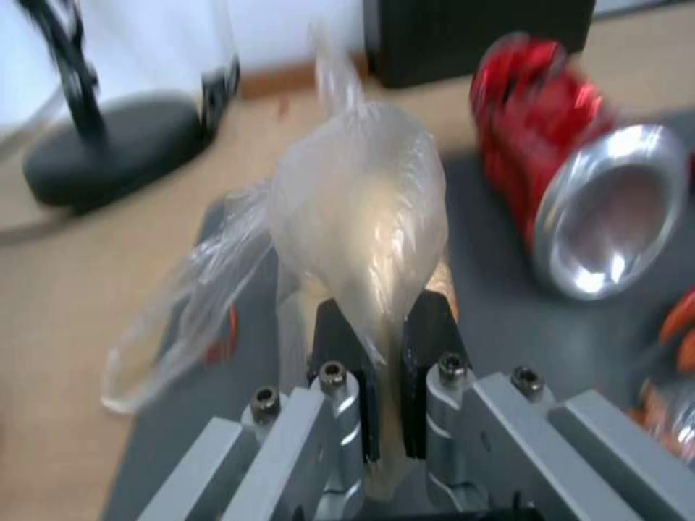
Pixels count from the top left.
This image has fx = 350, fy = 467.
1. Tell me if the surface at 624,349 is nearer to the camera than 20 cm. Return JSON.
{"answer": true}
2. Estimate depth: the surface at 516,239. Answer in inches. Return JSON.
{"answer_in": 7.2}
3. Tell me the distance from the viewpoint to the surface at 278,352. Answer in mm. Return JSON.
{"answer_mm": 156}
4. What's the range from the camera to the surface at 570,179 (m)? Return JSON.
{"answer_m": 0.128}
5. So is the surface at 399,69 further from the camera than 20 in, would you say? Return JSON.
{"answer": false}
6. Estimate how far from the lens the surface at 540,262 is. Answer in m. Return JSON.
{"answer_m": 0.145}
